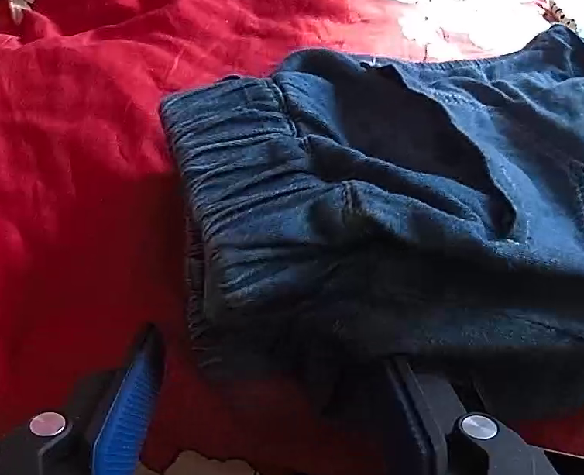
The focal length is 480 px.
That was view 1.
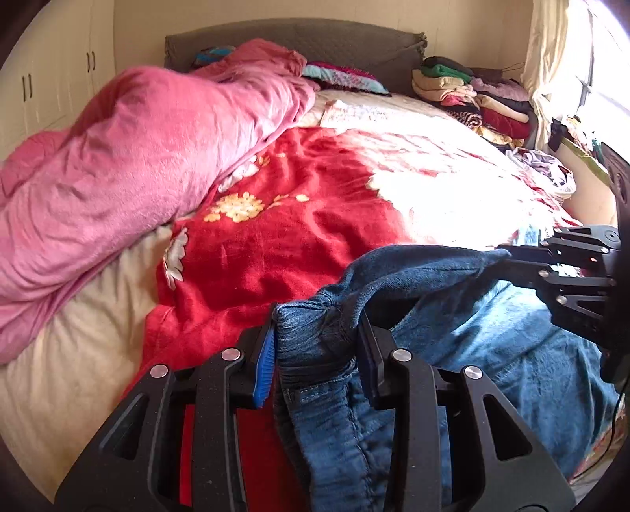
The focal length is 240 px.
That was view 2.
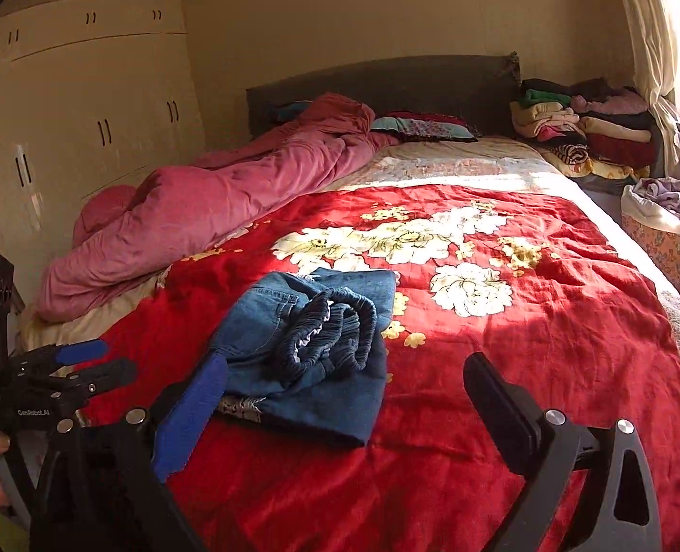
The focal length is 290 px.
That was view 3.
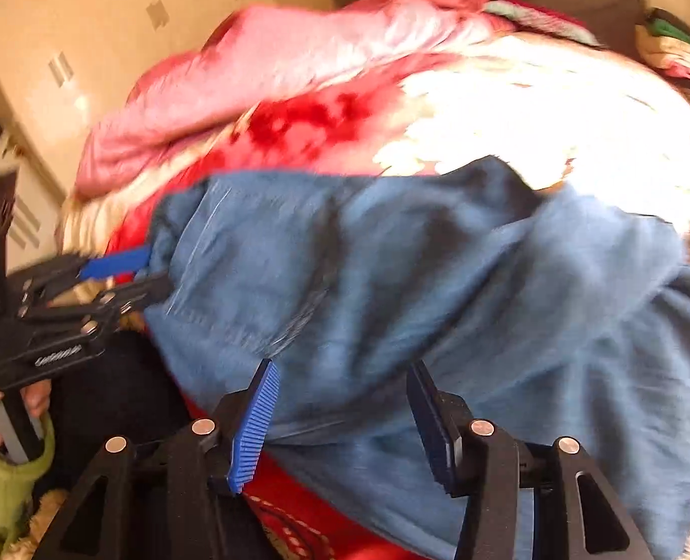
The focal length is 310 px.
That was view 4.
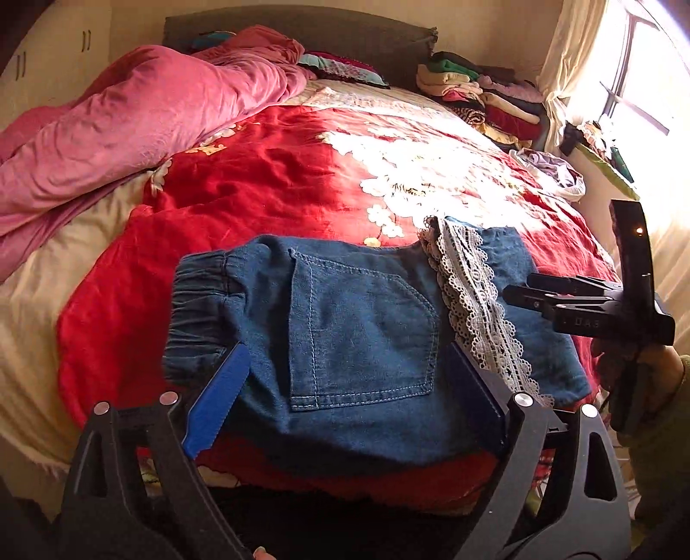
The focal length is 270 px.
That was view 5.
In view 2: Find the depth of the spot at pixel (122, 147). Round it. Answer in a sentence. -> Along the camera's viewing axis, the spot at pixel (122, 147) is 17 cm out.
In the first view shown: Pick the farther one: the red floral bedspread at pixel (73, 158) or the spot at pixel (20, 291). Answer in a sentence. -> When the red floral bedspread at pixel (73, 158) and the spot at pixel (20, 291) are compared by camera distance, the farther is the red floral bedspread at pixel (73, 158).
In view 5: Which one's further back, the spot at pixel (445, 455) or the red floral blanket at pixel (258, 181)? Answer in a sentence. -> Seen from the camera, of the spot at pixel (445, 455) and the red floral blanket at pixel (258, 181) the further one is the red floral blanket at pixel (258, 181).
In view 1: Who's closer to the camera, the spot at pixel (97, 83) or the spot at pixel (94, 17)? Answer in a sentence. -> When the spot at pixel (97, 83) and the spot at pixel (94, 17) are compared by distance to the camera, the closer is the spot at pixel (97, 83).
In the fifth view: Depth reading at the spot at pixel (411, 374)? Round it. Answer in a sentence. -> In camera coordinates, the spot at pixel (411, 374) has a depth of 16 cm.
